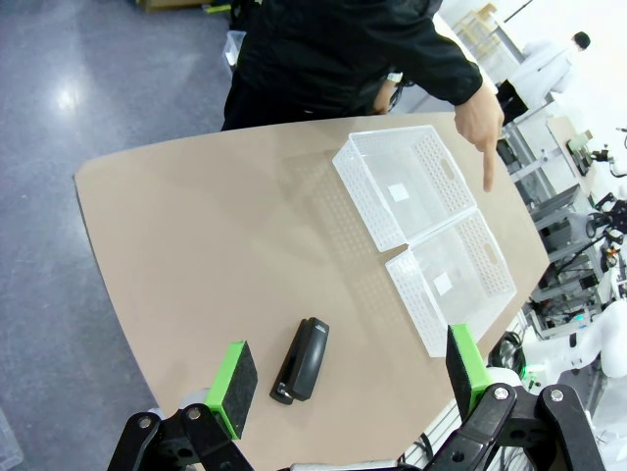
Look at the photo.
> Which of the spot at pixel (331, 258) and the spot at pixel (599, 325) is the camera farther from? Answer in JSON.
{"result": "spot at pixel (599, 325)"}
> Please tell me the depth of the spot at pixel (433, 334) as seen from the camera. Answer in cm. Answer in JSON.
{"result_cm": 57.4}
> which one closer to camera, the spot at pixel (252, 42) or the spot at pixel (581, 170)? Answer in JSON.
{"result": "spot at pixel (252, 42)"}
